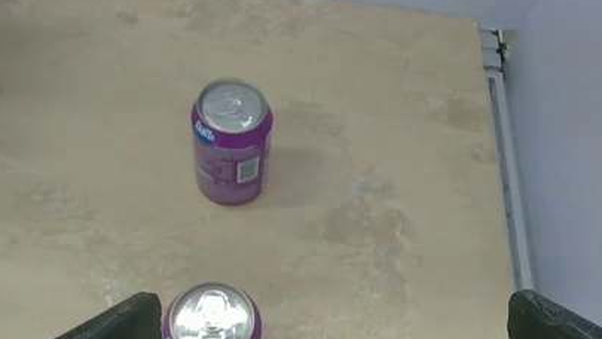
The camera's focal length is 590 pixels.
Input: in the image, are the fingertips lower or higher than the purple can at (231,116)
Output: The fingertips are lower in the image.
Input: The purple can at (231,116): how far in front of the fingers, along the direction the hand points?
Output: Something like 276 millimeters.
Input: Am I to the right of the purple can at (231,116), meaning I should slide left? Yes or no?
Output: Yes.
